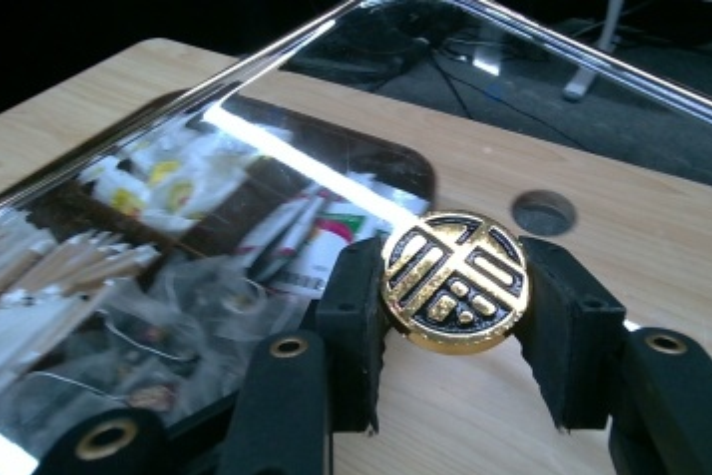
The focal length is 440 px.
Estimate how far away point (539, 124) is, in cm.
146.1
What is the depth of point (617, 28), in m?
1.755
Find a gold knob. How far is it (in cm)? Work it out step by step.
Location: (455, 284)
Edges: (455, 212), (455, 352)
Size in the image = 352 - 212 = 140 px
Real size: about 3.0 cm
Distance = focal length * real size / size in the image = 440 * 3.0 / 140 = 9.4 cm
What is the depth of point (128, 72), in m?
0.502
